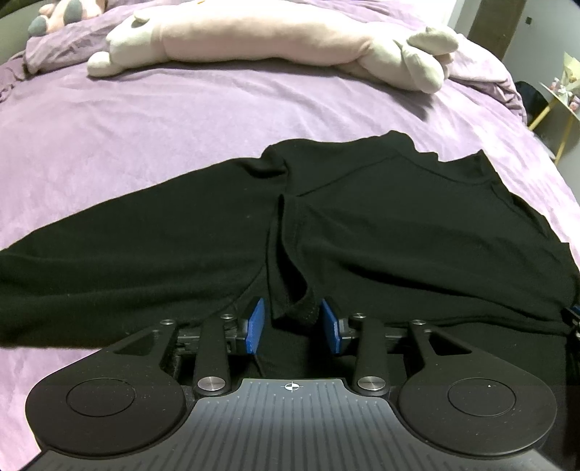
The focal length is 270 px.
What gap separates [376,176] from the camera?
0.23 m

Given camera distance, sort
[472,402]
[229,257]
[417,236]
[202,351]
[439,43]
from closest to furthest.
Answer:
1. [472,402]
2. [202,351]
3. [229,257]
4. [417,236]
5. [439,43]

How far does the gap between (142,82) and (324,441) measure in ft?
1.55

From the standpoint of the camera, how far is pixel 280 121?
289 millimetres

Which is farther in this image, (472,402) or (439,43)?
(439,43)

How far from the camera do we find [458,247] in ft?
0.66

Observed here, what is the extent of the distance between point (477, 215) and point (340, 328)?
0.22m

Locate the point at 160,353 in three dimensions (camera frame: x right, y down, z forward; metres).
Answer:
(-0.040, 0.035, 0.072)

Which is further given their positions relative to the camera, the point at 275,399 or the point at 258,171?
the point at 258,171

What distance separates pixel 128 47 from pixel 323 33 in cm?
32.9

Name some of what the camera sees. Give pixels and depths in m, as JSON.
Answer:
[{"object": "black garment", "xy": [362, 235], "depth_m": 0.194}, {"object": "long pink plush toy", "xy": [253, 36], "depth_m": 0.332}, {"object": "purple bed cover", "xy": [145, 126], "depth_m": 0.255}]

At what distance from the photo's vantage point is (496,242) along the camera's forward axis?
0.21 m

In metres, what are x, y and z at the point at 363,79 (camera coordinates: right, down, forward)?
(0.130, -0.288, 0.411)

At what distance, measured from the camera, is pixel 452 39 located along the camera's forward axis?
11.34 inches

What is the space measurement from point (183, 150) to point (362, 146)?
6.98 inches

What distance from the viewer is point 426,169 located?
0.835ft

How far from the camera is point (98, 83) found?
33.0cm

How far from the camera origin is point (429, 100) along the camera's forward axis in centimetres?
41.2
